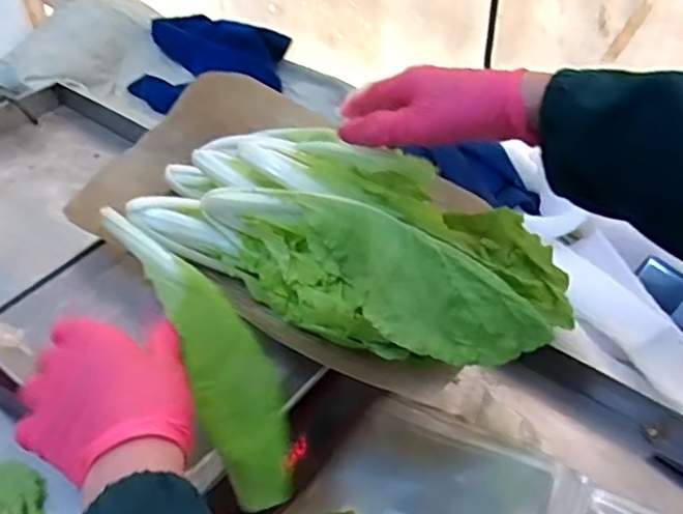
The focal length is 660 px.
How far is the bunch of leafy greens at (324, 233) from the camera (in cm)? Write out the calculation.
Endpoints: (163, 174), (573, 309)
Real size ≈ 33.7 cm
Size in pixels = √((573 − 163)² + (309 − 174)²) = 432 px
Depth = focal length × real size ÷ size in pixels = 660 × 33.7 ÷ 432 = 51.5 cm
